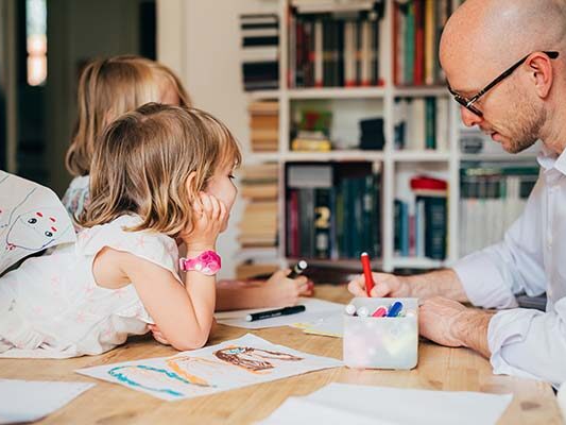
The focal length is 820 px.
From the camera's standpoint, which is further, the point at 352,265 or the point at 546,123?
the point at 352,265

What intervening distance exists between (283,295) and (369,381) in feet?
2.10

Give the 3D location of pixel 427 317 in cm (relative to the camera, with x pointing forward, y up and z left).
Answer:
(147, -19, -26)

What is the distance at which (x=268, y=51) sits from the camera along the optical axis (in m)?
3.73

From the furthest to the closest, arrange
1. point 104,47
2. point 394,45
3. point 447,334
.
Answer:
point 104,47 → point 394,45 → point 447,334

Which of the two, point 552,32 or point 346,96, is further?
point 346,96

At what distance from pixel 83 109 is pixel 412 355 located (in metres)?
1.20

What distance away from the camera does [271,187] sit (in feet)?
12.2

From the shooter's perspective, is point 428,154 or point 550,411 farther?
point 428,154

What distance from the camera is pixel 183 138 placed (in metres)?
1.49

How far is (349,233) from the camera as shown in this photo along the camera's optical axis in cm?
369

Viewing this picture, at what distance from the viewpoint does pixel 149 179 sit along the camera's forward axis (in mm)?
1482

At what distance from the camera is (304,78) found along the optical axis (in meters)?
3.71

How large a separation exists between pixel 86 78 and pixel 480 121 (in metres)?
1.01

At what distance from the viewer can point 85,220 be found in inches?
59.8

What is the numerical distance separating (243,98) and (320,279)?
147 cm

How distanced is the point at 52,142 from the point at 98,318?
503cm

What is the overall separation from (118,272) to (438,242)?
2.44 meters

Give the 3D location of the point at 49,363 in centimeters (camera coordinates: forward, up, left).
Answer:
(130, -24, 37)

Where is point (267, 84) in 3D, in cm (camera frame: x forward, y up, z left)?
(372, 58, 7)

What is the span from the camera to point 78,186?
1.96 m

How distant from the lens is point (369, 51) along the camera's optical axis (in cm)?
370

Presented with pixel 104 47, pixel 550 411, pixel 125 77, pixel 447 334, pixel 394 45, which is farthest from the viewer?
pixel 104 47
